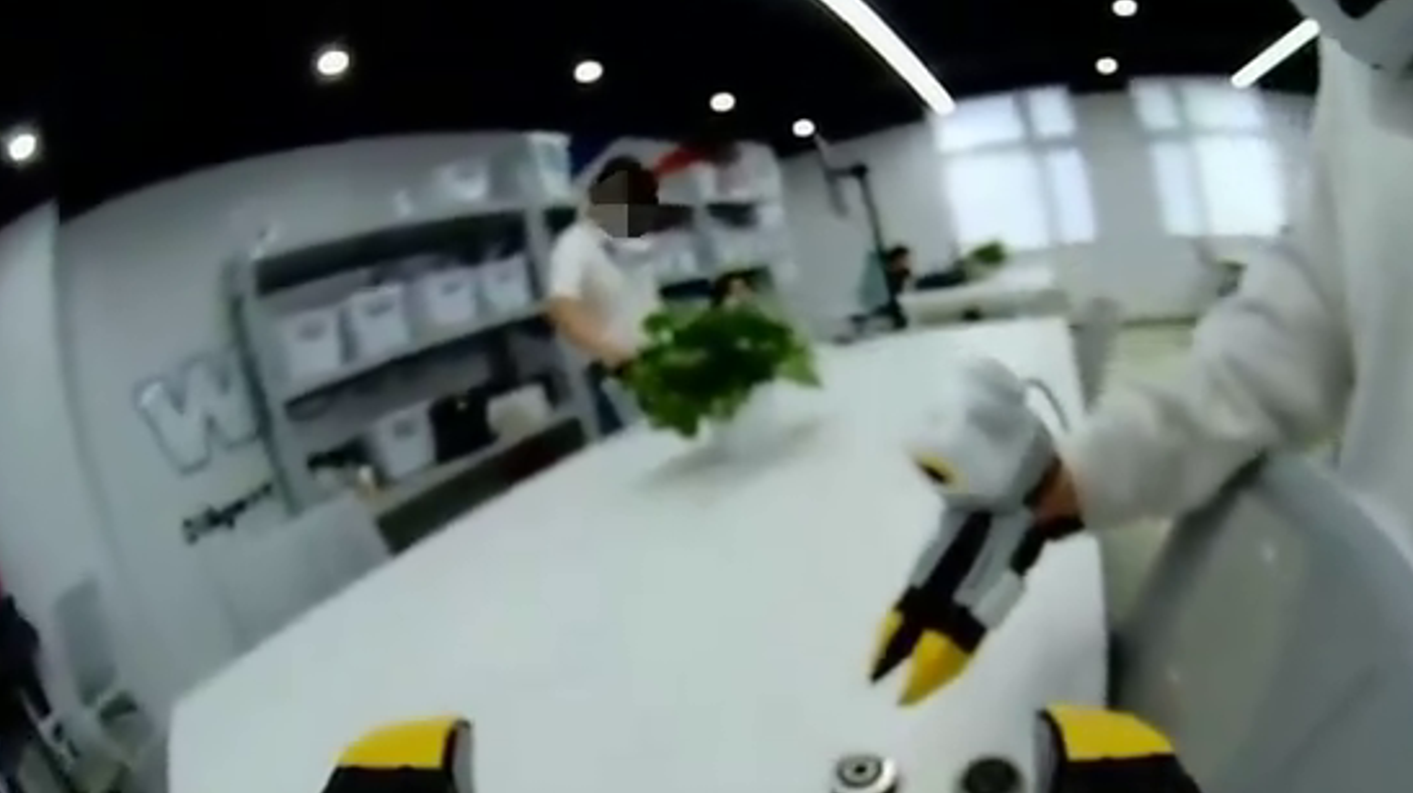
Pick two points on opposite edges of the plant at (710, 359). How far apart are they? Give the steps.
Real span ≈ 29.9 cm
Endpoints: (633, 391), (788, 328)
Span in the image = √((788 − 633)² + (391 − 328)²) = 167 px
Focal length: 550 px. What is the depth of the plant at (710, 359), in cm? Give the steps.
Distance from the camera = focal length × real span / span in the image = 550 × 29.9 / 167 = 98.5 cm
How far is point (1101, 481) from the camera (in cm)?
28.6
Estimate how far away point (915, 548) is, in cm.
57.4
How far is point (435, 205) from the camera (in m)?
2.024
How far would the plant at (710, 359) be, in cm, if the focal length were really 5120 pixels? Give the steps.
Distance from the camera = focal length × real span / span in the image = 5120 × 29.9 / 167 = 916.7 cm
